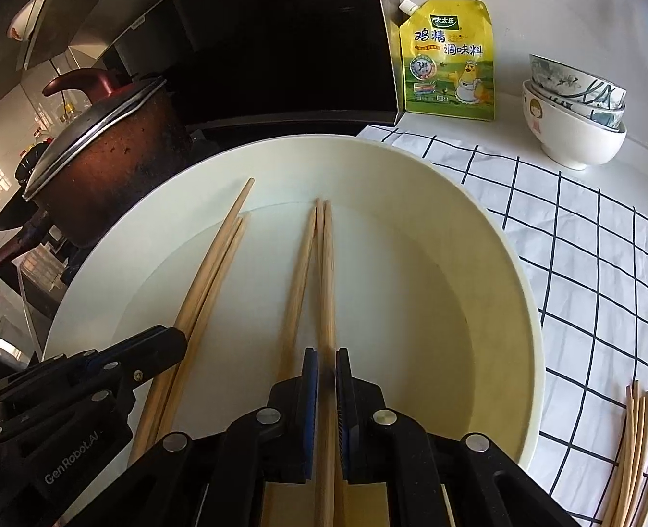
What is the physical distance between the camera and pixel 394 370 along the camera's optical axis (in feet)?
0.461

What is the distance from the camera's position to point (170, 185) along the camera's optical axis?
212 mm

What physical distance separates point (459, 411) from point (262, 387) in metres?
0.104

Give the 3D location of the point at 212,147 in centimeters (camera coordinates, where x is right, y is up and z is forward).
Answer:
(-12.7, 13.5, 30.4)

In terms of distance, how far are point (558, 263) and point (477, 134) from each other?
0.205 metres

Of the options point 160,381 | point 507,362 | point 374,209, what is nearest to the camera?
point 507,362

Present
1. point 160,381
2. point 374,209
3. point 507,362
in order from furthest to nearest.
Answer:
1. point 374,209
2. point 160,381
3. point 507,362

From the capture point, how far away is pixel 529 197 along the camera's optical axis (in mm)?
218

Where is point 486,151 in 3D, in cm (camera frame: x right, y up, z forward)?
(16.8, 12.0, 25.8)

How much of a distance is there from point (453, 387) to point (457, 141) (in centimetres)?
25.9

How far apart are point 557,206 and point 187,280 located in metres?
0.327

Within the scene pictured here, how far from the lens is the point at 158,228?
0.223 meters

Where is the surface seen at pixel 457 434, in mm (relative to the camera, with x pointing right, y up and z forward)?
(63, -79, 112)

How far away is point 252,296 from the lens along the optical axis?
7.41 inches

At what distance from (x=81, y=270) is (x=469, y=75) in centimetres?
46.5

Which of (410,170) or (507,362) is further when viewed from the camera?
(410,170)

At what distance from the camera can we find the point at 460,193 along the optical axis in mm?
129

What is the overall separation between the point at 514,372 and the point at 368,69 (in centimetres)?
36.5

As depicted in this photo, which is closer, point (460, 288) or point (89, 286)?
point (460, 288)

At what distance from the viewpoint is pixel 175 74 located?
0.437 meters

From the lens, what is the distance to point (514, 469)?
0.047m

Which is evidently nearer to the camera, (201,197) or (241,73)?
(201,197)

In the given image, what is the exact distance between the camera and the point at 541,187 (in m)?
0.217
